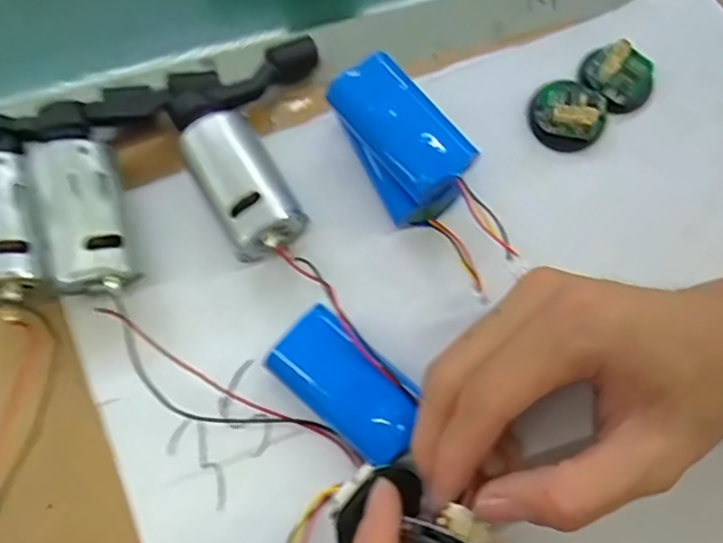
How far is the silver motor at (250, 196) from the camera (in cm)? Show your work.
Edge pixels: (191, 122), (271, 255)
Physical span: about 6.9 cm
Apparent span = sqrt((271 - 191)^2 + (255 - 122)^2) = 155 px
Focal length: about 570 px
Depth = focal length * physical span / apparent span = 570 * 6.9 / 155 = 25.4 cm
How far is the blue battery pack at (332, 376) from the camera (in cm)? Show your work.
Edge pixels: (289, 330), (409, 444)
Physical span: about 6.9 cm
Apparent span = sqrt((409 - 289)^2 + (444 - 330)^2) = 166 px
Depth = focal length * physical span / apparent span = 570 * 6.9 / 166 = 23.7 cm
